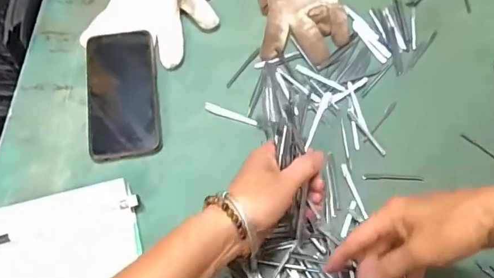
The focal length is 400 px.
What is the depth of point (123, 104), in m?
0.464
